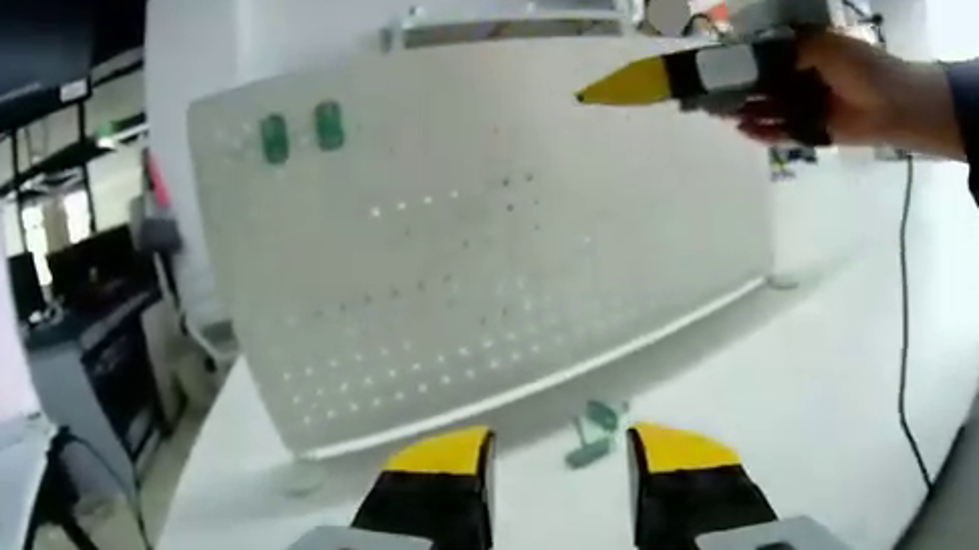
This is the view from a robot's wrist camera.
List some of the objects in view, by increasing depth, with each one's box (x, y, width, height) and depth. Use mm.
green plastic part: [260, 113, 30, 52]; 310 mm
green plastic part: [314, 101, 30, 50]; 330 mm
green plastic part: [566, 439, 48, 30]; 337 mm
white pegboard: [189, 38, 583, 415]; 376 mm
green plastic part: [584, 401, 36, 32]; 376 mm

